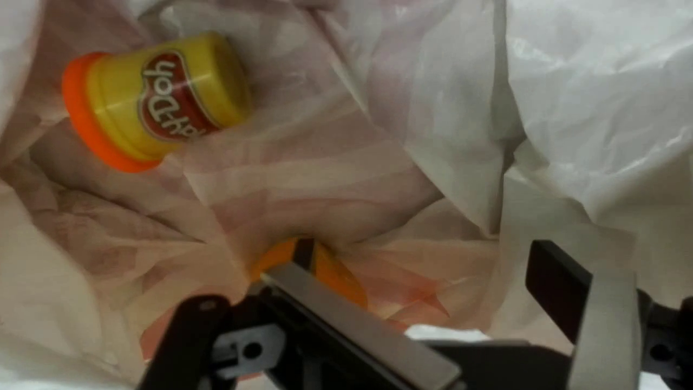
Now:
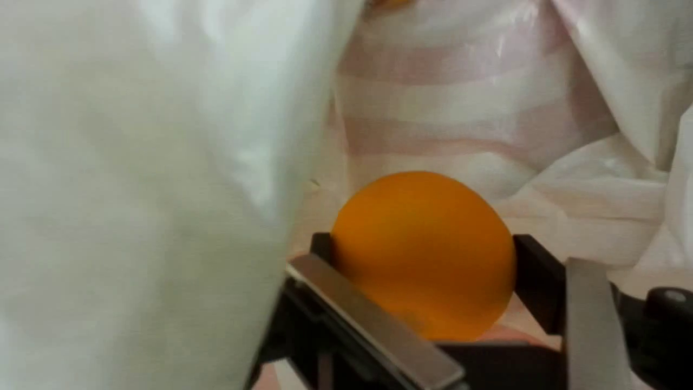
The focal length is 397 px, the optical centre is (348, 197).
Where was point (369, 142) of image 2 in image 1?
[239, 214]
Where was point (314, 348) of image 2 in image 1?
on the gripper
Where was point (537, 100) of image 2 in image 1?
[386, 169]
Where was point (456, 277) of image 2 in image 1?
out of view
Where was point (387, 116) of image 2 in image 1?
[252, 190]
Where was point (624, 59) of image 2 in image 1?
[448, 162]
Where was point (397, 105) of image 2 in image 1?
[259, 181]
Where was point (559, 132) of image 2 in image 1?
[408, 191]
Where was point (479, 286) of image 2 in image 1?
out of view
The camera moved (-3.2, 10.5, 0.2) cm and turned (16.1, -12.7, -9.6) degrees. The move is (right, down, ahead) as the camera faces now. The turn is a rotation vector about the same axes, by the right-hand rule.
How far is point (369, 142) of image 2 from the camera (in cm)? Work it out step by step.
In image 1: (239, 214)
Lens distortion: small
With the camera's turn undone = (239, 214) rotated by (-16.1, 12.7, 9.6) degrees = (316, 316)
Parallax in y = 316 - 142 = 174 px
Pixels from centre = 316 - 197 = 119 px
Depth = (focal length * move down - pixels from centre * move ahead) / parallax = (397 * 10.5 - 119 * 0.2) / 174 = (4168.5 - 23.8) / 174 = 4144.7 / 174 = 23.8 cm
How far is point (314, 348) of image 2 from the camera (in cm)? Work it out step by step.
In image 1: it moves with the camera, so can't triangulate
Depth by eye: about 11.4 cm
